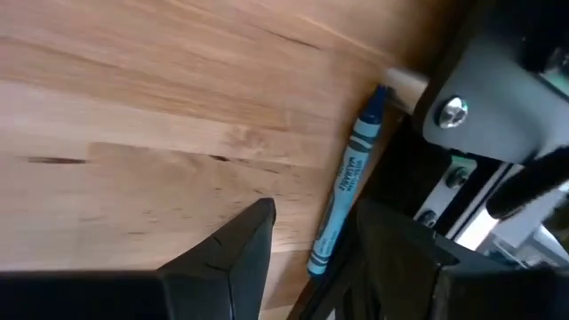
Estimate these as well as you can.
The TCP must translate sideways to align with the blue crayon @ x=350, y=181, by 0.5 inches right.
